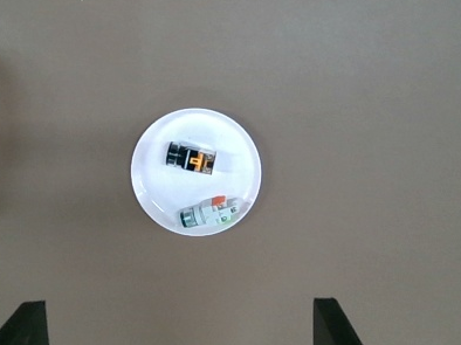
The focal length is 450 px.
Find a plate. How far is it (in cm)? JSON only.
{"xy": [166, 188], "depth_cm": 65.9}
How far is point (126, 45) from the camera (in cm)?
63.7
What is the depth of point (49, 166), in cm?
66.9
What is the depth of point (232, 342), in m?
0.696
